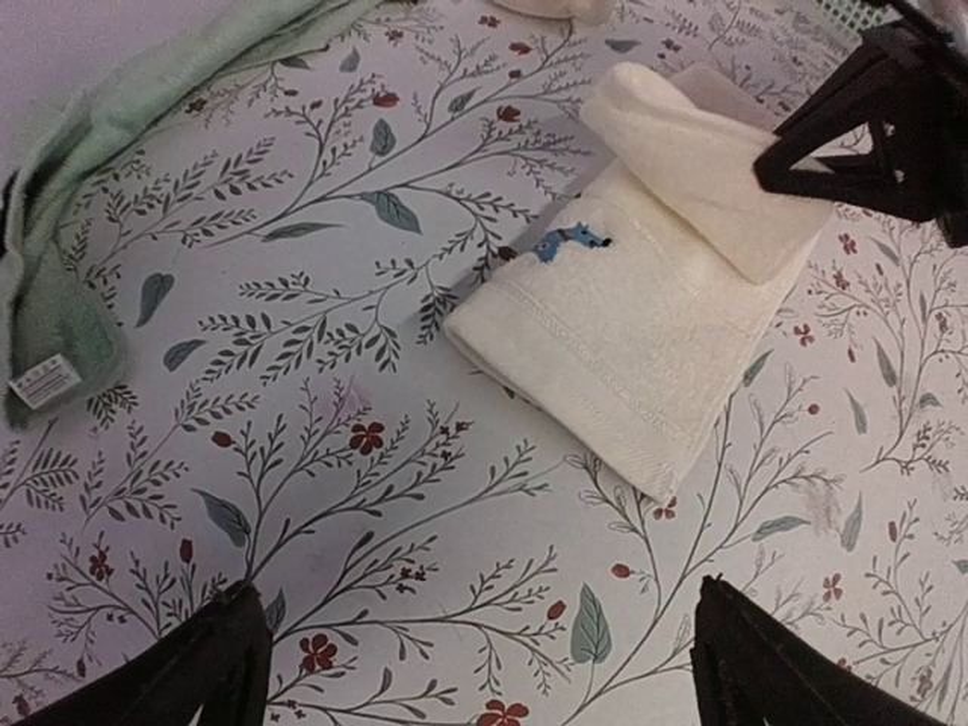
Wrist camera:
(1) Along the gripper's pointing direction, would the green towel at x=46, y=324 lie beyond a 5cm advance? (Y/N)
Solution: Y
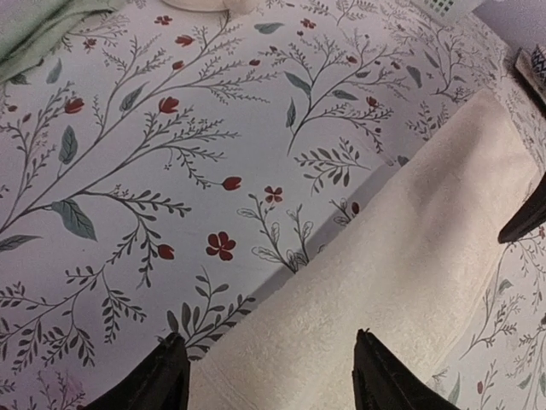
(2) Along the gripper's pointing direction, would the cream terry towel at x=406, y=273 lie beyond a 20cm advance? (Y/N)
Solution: N
